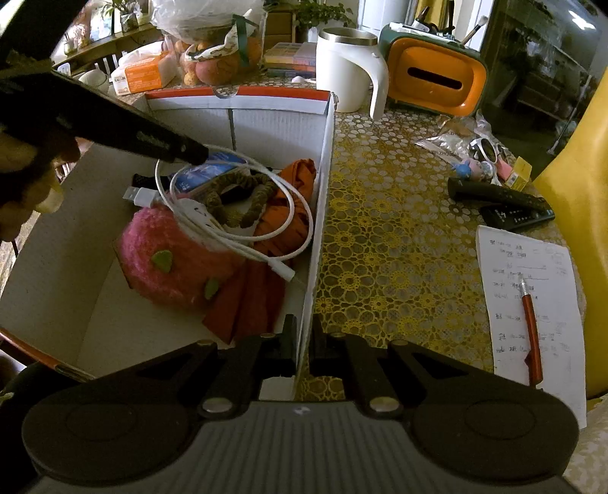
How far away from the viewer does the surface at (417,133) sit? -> 39.8cm
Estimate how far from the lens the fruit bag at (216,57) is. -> 41.3cm
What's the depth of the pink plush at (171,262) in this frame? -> 17.5cm
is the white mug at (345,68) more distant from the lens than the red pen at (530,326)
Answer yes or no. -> Yes
